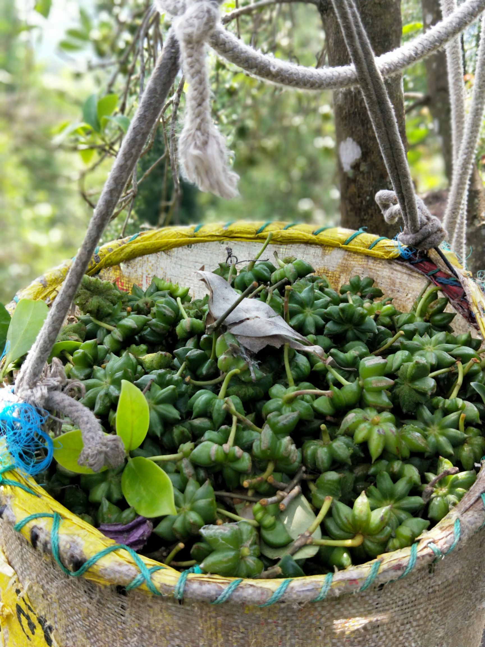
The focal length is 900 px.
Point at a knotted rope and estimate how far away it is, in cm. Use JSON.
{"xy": [76, 411], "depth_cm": 60.3}
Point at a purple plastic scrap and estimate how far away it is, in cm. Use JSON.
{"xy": [129, 532], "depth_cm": 60.2}
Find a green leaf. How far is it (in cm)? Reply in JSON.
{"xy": [132, 416], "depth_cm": 60.4}
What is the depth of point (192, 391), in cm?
69.9
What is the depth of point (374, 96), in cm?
64.5
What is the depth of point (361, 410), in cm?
65.7
